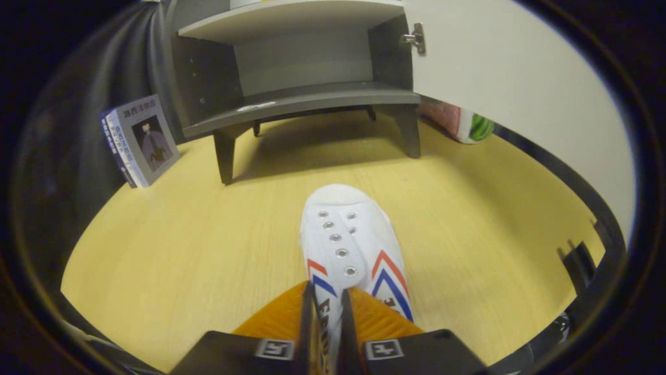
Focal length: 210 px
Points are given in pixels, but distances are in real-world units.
Euclidean point x=265, y=103–point x=374, y=225 - 0.242 m
real distance point x=194, y=111 to point x=274, y=151 - 0.196 m
point x=456, y=330 depth (from camera) - 0.114 m
point x=194, y=111 distance from lens - 0.252 m
